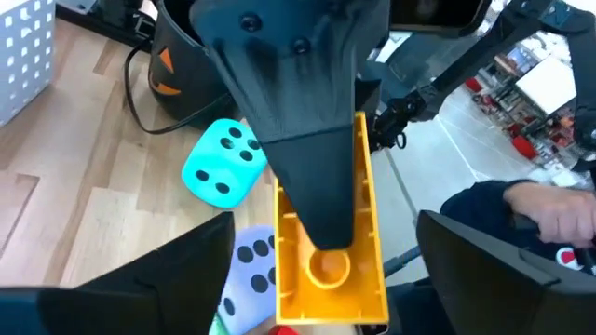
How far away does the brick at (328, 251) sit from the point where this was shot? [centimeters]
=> About 9.5 centimeters.
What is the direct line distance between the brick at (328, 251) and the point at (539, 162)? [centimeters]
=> I'd say 601.8 centimeters.
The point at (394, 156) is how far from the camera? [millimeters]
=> 2752 millimeters.
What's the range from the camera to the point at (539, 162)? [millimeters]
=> It's 4756 millimeters away.
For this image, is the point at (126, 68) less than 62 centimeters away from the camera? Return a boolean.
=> True
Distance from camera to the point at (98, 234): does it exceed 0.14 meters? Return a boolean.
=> True
